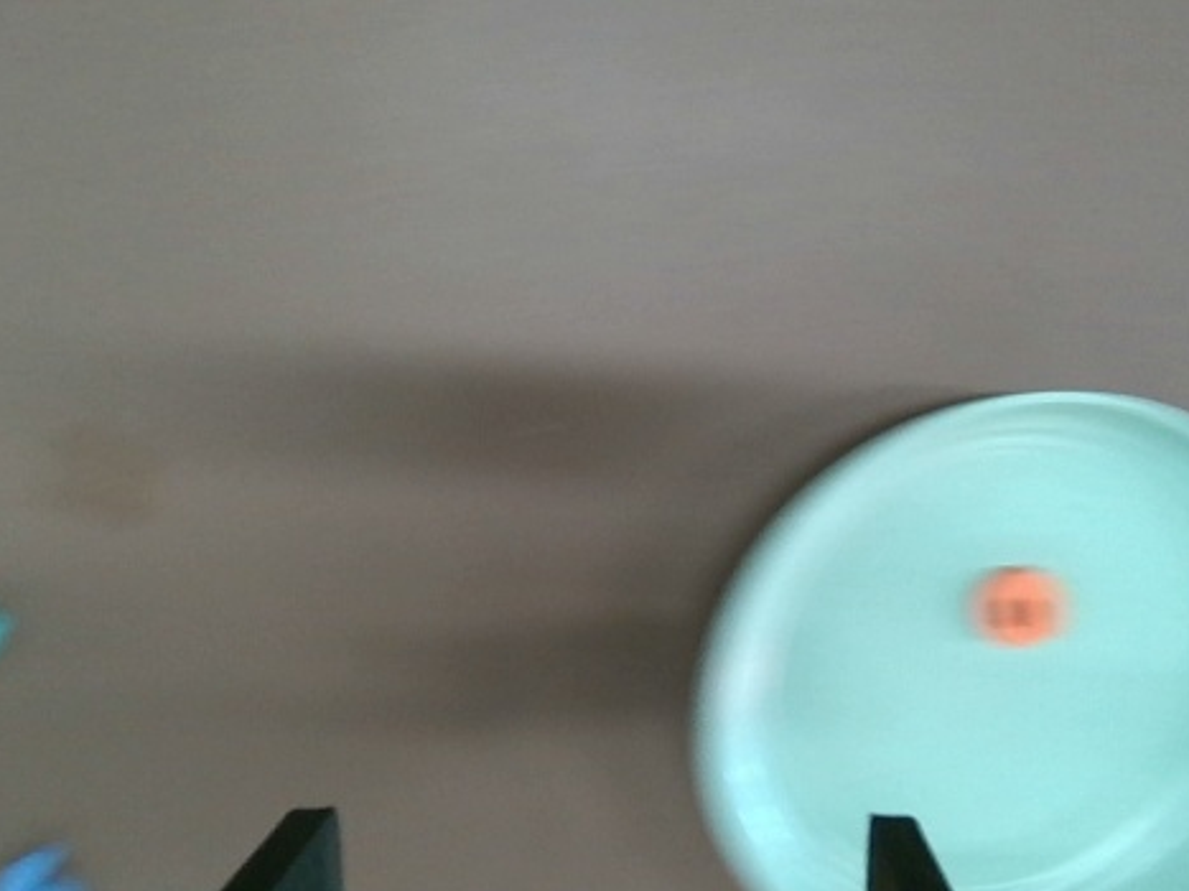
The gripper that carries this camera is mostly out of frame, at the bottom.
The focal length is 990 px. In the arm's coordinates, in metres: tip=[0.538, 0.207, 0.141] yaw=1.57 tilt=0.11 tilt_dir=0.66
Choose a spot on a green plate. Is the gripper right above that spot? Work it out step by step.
Green plate: pixel (1131, 716)
Spot straight below the gripper: (607, 590)
Gap right in the picture ≈ 0.169 m
Gap up in the picture ≈ -0.046 m
Picture right, in the arm's axes = (cos(yaw), sin(yaw)) = (cos(1.57), sin(1.57)) = (0.001, 1.000)
Picture up, in the arm's axes = (-sin(yaw), cos(yaw)) = (-1.000, 0.001)
Move = gap right × picture right + gap up × picture up = 0.169 × (0.001, 1.000) + (-0.046) × (-1.000, 0.001) = (0.046, 0.169) m
New position = tip + move = (0.538, 0.207) + (0.046, 0.169) = (0.584, 0.376) m
Length of the move = √(0.046² + 0.169²) = 0.175 m
Lined up (within 0.02 m)? 0.175 ≥ 0.02, so no
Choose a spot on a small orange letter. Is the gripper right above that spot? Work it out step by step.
Small orange letter: pixel (1014, 609)
Spot straight below the gripper: (607, 590)
Gap right in the picture ≈ 0.124 m
Gap up in the picture ≈ -0.006 m
Picture right, in the arm's axes = (cos(yaw), sin(yaw)) = (cos(1.57), sin(1.57)) = (0.001, 1.000)
Picture up, in the arm's axes = (-sin(yaw), cos(yaw)) = (-1.000, 0.001)
Move = gap right × picture right + gap up × picture up = 0.124 × (0.001, 1.000) + (-0.006) × (-1.000, 0.001) = (0.006, 0.124) m
New position = tip + move = (0.538, 0.207) + (0.006, 0.124) = (0.544, 0.331) m
Length of the move = √(0.006² + 0.124²) = 0.124 m
Lined up (within 0.02 m)? 0.124 ≥ 0.02, so no
